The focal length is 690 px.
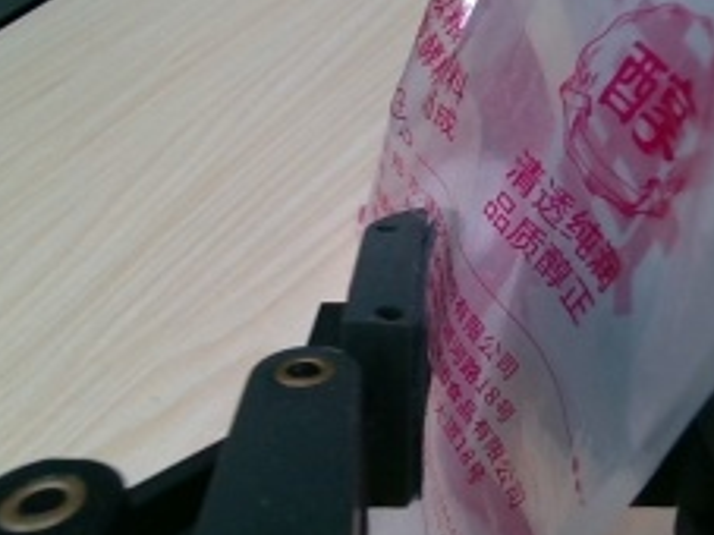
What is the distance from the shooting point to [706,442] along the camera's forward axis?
0.07 metres

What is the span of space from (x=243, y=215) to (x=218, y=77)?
0.11m

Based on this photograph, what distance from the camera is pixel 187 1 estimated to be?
1.358 ft

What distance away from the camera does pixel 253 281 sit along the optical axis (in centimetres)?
24.4

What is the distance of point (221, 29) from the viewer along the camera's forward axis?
0.38 m

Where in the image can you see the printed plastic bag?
(602, 209)

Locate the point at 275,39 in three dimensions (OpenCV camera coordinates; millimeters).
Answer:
(-40, -115, 353)

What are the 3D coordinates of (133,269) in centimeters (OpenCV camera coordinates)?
(-8.2, 0.1, 26.9)

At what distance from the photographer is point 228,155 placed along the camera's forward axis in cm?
29.9

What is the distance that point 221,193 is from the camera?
11.14 inches

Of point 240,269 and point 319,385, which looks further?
point 240,269

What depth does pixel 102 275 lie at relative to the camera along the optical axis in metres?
0.27

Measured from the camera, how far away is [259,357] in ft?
0.73

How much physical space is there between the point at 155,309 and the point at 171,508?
0.19 metres

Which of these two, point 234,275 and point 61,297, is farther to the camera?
point 61,297

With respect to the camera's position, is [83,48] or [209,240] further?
[83,48]

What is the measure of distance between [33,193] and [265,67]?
0.12m

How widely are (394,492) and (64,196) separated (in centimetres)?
27.2
